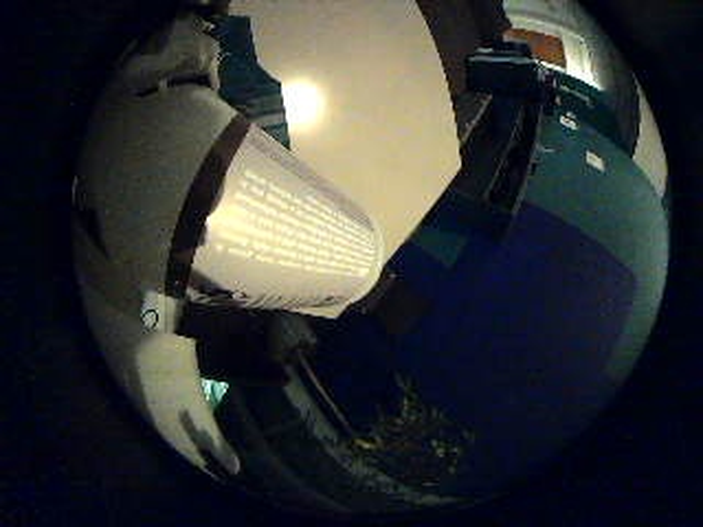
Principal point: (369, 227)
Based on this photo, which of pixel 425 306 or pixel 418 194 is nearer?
pixel 418 194

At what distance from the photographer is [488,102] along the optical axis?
1.397 meters

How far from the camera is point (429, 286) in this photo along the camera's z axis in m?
1.454

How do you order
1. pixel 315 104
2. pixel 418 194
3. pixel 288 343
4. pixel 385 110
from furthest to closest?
pixel 288 343 > pixel 418 194 > pixel 385 110 > pixel 315 104

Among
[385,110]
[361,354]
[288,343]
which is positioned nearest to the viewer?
[385,110]

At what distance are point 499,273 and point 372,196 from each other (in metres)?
1.411

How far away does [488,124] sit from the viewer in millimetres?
1530

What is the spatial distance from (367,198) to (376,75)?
293mm

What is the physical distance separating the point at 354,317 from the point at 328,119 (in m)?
1.935

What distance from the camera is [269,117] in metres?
0.174

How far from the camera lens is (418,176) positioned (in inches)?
20.51

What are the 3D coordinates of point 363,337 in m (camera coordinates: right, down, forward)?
(-0.093, 1.248, 1.575)

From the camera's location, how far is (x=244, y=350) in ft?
3.853

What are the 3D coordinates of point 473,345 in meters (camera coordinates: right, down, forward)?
(0.858, 1.049, 1.046)

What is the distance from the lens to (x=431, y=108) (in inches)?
16.97

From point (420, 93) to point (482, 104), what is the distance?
1.743 meters

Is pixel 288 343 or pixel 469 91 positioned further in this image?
pixel 469 91

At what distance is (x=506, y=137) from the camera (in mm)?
1378

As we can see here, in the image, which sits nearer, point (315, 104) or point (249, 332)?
point (315, 104)

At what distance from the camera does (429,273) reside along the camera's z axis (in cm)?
150.8

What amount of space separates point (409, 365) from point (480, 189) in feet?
5.913

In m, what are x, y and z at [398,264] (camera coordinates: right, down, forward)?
(0.281, 0.447, 1.706)

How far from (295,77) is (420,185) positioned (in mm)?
469
